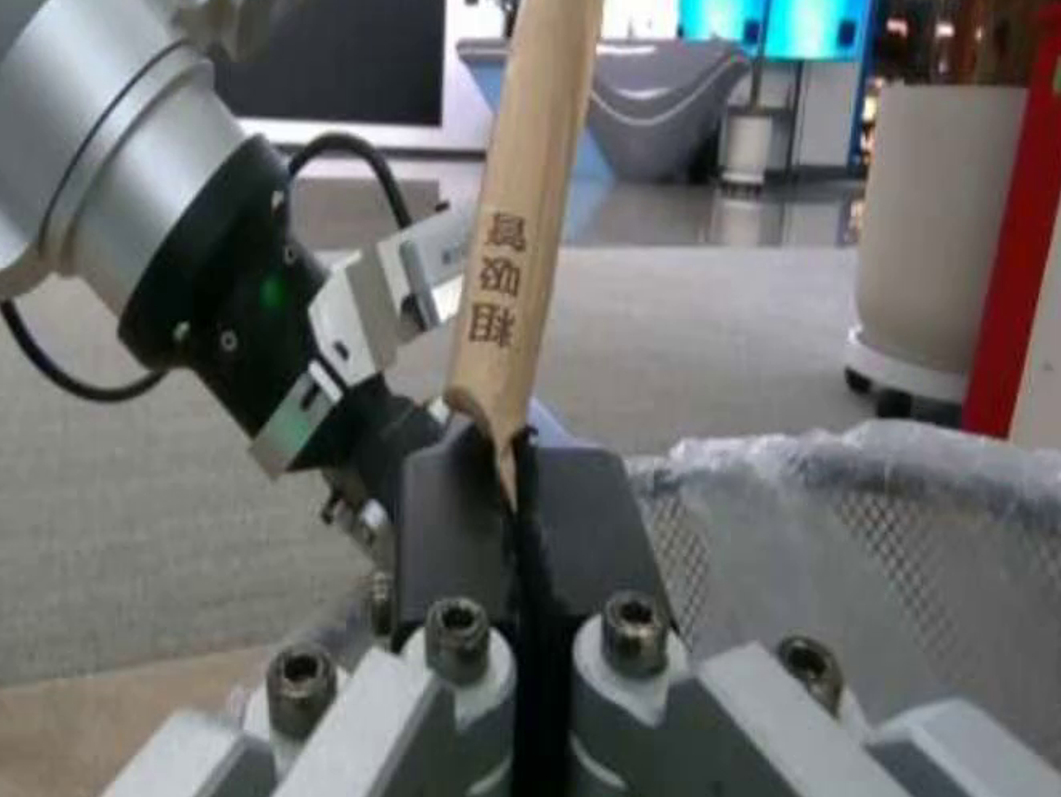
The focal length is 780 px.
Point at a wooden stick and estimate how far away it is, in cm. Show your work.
Location: (512, 268)
Endpoints: (485, 167), (567, 182)
Span in the image = √((567 - 485)² + (182 - 167)²) = 83 px
Actual span ≈ 1.4 cm
Depth = focal length × actual span / span in the image = 780 × 1.4 / 83 = 13.2 cm
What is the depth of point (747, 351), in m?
2.10
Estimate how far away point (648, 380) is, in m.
1.85
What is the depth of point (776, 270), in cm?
311.9
